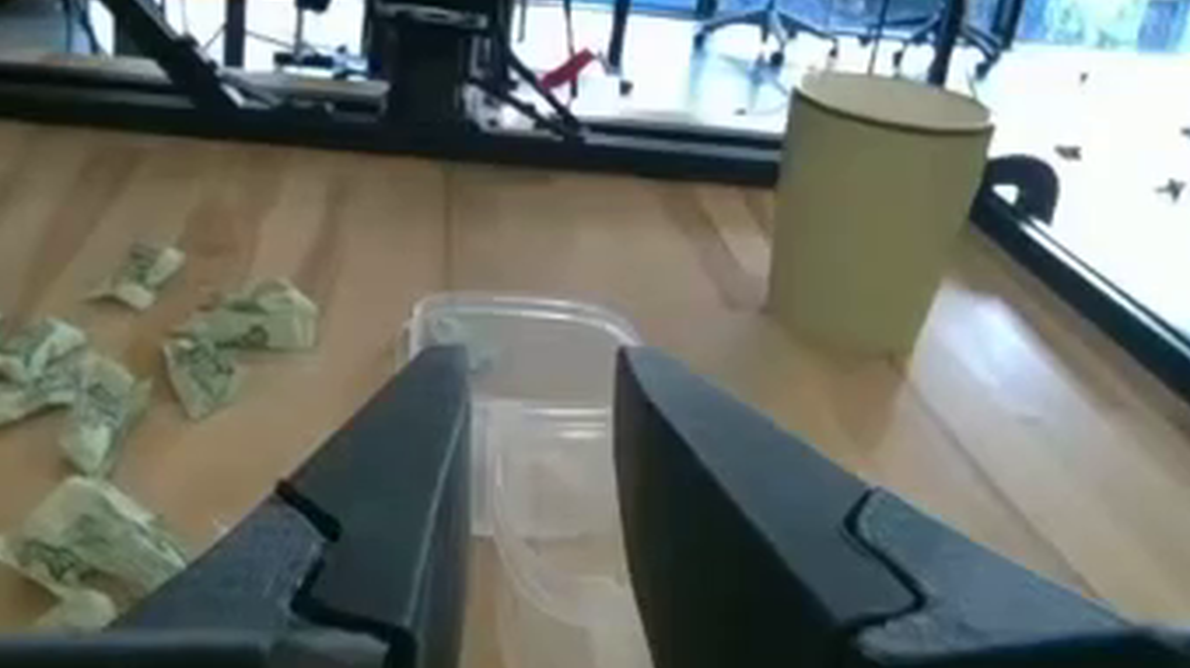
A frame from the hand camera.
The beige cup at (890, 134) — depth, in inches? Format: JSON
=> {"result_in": 20.6}
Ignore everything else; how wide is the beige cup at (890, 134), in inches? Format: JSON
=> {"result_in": 3.3}
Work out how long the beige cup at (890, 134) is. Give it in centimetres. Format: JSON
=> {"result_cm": 13.4}
